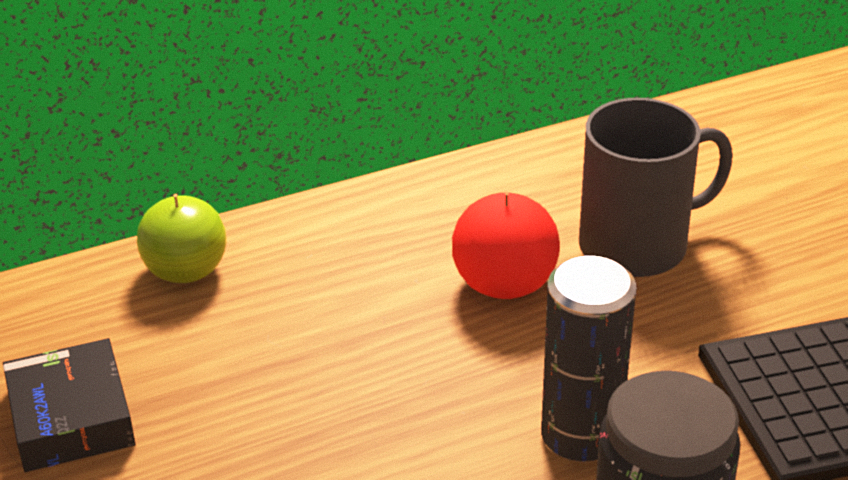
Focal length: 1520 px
**Depth reading at pixel (580,307), in cm?**
89.8 cm

**Give me the range from the camera to the jar seen at (669,430). (in cm)**
82.5 cm

**How much distance separates the camera from the mug seen at (644,193), in cm?**
107.8 cm

